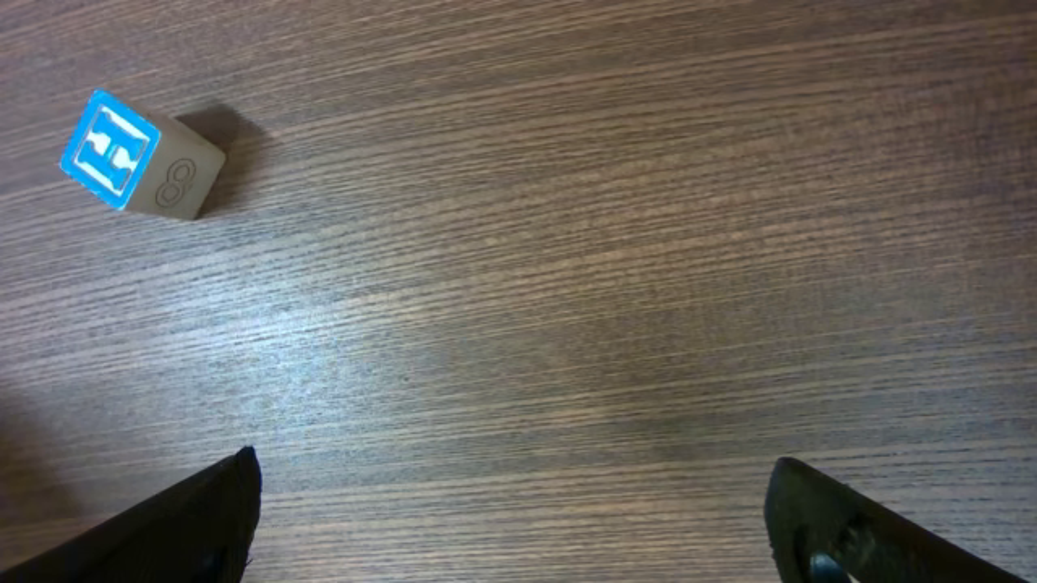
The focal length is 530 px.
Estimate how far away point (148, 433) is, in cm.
20.5
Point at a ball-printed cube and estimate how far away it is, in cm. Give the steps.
Position in the image: (138, 156)
Edges: (120, 208), (163, 117)
Size in the image = √((163 − 120)² + (208 − 117)²) = 101 px
True size ≈ 3.4 cm
Distance from the camera = focal length × true size / size in the image = 530 × 3.4 / 101 = 17.8 cm
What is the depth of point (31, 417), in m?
0.215
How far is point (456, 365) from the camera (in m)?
0.183
